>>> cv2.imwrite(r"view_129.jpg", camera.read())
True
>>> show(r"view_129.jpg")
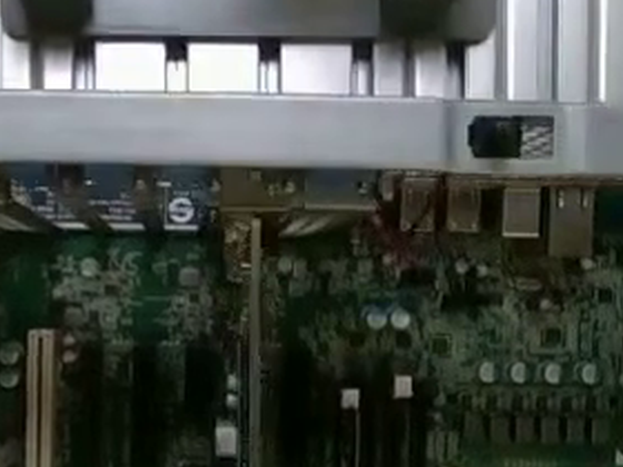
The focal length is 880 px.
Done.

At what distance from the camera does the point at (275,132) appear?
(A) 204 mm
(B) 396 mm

(A)

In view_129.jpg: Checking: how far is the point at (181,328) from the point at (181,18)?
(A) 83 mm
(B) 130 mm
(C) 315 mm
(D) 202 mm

(B)

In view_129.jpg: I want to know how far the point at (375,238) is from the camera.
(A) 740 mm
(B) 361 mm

(B)

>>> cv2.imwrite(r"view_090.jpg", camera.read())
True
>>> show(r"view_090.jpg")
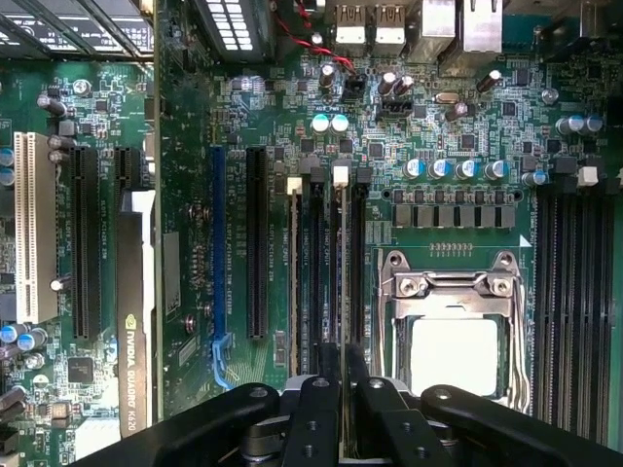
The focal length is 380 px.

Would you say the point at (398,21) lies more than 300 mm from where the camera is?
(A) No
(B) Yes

(A)

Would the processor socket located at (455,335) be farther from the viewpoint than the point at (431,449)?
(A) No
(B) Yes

(B)

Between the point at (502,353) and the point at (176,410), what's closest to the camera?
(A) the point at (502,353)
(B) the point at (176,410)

(B)

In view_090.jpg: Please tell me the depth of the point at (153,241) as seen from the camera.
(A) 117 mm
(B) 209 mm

(A)

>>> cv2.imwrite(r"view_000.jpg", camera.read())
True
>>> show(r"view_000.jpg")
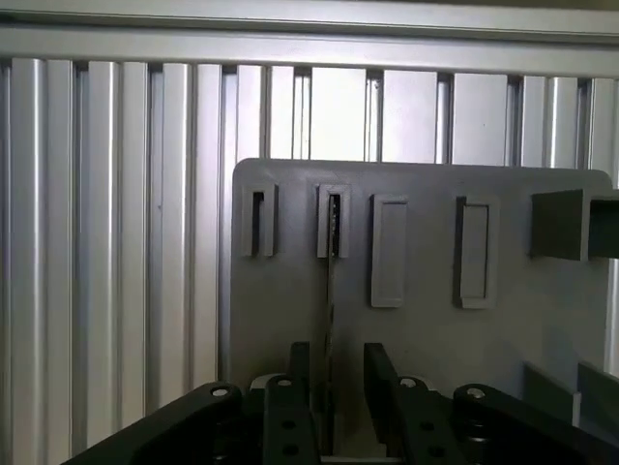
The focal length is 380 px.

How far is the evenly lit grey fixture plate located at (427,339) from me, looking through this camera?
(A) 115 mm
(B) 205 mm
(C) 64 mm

(B)

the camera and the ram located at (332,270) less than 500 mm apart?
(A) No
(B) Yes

(B)

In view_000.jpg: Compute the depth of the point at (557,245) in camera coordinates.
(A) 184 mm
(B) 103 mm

(A)

